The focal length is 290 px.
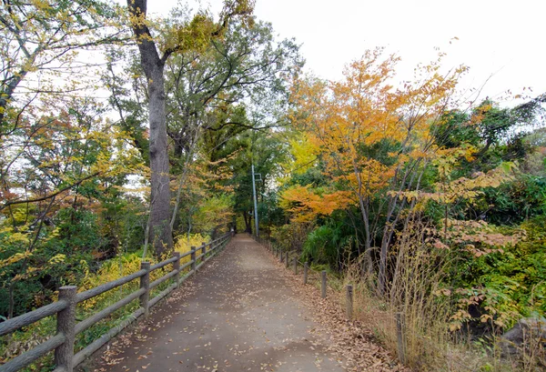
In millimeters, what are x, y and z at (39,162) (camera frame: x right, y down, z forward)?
(-4844, -491, 6090)

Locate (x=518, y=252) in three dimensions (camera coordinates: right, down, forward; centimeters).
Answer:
(484, 131, 579)

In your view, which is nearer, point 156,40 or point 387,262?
point 387,262

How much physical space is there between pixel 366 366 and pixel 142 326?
11.8ft

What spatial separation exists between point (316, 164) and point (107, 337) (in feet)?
39.4

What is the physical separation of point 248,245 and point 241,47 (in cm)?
1656

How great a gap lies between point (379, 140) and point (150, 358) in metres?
6.54

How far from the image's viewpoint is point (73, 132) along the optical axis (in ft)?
15.4

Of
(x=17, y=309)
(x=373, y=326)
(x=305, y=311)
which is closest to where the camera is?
(x=373, y=326)

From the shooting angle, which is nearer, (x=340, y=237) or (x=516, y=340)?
(x=516, y=340)

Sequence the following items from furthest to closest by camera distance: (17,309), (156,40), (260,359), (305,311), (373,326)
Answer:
(156,40)
(17,309)
(305,311)
(373,326)
(260,359)

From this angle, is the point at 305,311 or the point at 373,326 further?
the point at 305,311

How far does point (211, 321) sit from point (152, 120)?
24.1 feet

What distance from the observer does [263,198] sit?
3064 cm

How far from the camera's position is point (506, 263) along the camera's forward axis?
5.81 m

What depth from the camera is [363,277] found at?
589 cm

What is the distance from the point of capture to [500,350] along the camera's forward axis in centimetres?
338

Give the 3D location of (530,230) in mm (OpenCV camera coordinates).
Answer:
(5322, 923, 6074)

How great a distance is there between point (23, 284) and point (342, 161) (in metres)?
8.22

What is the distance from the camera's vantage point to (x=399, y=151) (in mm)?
7168

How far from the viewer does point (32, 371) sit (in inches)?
120

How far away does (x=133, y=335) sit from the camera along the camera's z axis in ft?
14.9

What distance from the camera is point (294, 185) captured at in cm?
1476
